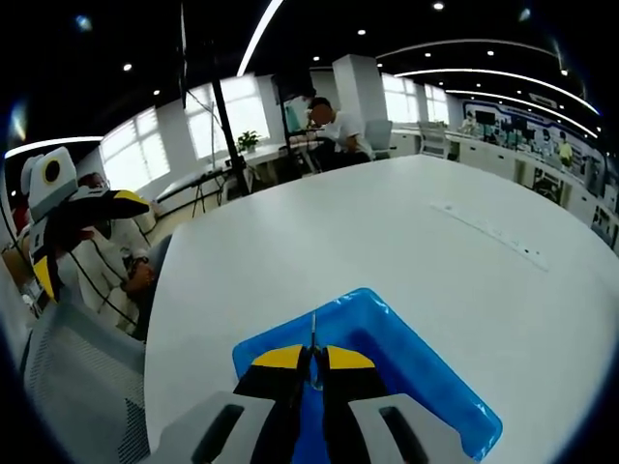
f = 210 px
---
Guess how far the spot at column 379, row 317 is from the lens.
14.9 cm
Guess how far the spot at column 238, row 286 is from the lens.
27.1 cm
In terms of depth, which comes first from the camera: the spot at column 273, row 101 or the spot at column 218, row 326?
The spot at column 218, row 326
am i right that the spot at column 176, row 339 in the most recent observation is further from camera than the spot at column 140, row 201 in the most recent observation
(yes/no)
Yes
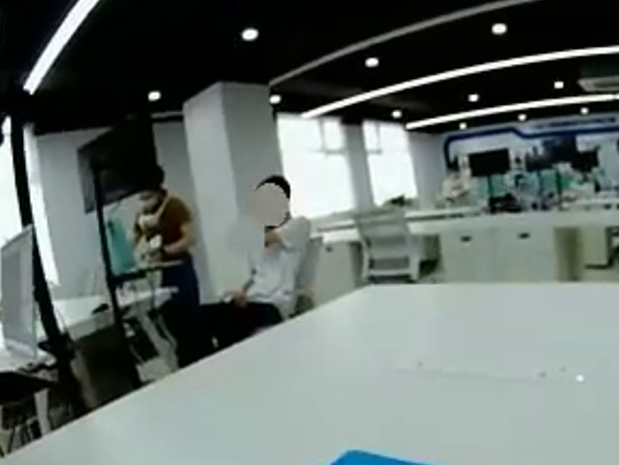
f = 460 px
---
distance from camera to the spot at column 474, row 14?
343.5 cm
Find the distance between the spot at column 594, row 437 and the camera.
36.6 cm
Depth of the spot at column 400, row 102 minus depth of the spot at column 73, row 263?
147.0 cm
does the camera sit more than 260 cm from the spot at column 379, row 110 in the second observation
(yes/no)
Yes
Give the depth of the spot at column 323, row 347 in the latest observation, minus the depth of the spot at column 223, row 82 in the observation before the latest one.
-191.9 cm
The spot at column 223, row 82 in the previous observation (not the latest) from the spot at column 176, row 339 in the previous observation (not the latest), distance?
450.6 cm
